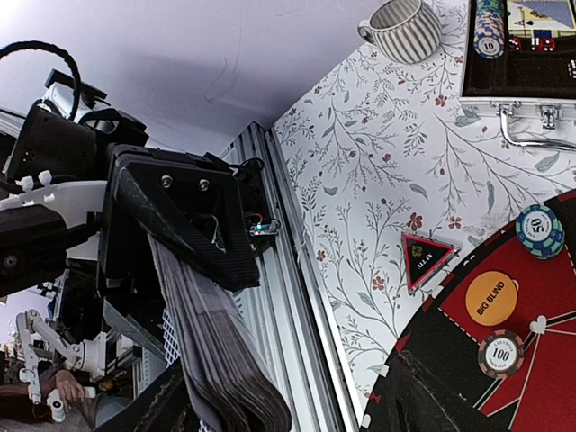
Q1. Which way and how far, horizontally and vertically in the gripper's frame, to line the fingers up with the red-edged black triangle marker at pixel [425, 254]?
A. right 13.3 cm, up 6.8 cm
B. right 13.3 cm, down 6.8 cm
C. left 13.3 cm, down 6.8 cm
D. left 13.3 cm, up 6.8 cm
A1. B

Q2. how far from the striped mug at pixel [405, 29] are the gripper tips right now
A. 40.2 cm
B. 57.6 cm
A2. A

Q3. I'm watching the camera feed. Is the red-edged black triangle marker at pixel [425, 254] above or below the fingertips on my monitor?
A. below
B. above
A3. B

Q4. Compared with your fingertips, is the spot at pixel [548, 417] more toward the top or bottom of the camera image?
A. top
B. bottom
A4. B

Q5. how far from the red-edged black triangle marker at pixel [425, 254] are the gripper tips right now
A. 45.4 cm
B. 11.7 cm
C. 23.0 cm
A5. C

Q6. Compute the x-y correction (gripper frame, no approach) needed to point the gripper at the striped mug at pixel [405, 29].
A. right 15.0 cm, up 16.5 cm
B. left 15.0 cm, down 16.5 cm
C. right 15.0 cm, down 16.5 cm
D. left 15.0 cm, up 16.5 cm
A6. A

